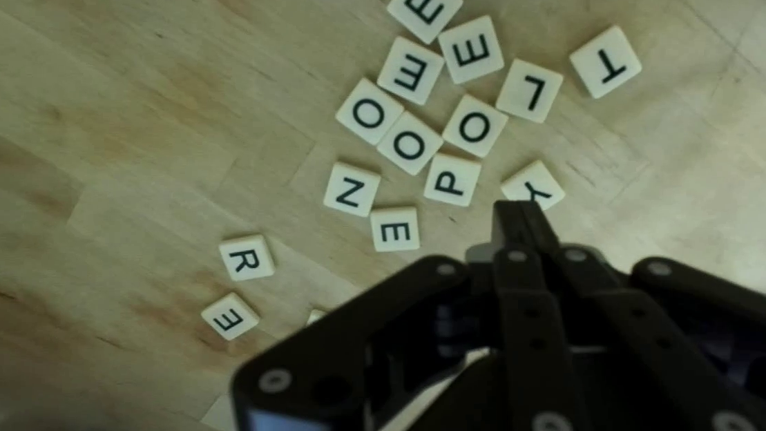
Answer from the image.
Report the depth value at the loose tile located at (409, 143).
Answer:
About 0.19 m.
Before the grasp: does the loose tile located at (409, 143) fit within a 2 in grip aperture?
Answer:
Yes.
